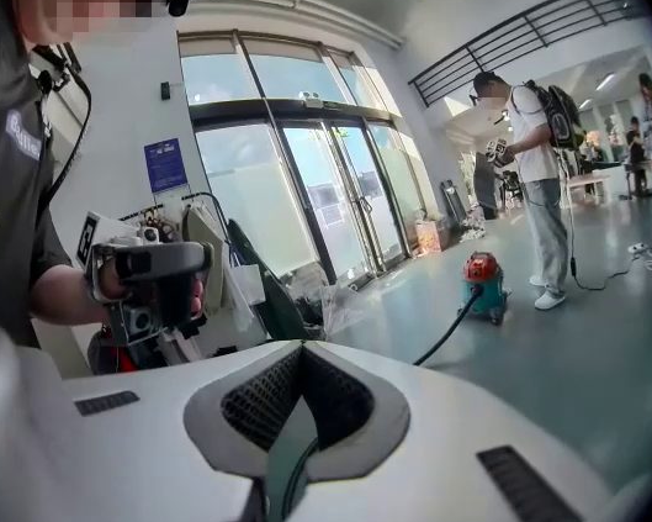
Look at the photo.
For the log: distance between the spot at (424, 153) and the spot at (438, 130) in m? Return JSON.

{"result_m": 1.41}

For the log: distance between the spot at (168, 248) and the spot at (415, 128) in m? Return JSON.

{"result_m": 4.33}

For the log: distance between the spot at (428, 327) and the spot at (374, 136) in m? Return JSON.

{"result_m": 2.97}

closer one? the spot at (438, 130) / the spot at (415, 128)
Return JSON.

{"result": "spot at (415, 128)"}

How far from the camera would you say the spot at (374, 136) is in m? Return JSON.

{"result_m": 2.76}

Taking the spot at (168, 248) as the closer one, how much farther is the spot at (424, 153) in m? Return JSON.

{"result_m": 2.95}

